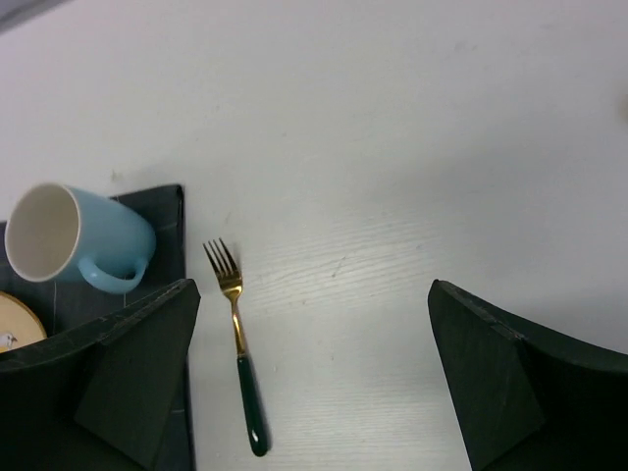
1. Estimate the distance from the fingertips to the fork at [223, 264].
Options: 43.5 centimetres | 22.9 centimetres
22.9 centimetres
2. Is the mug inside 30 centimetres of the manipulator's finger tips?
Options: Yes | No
Yes
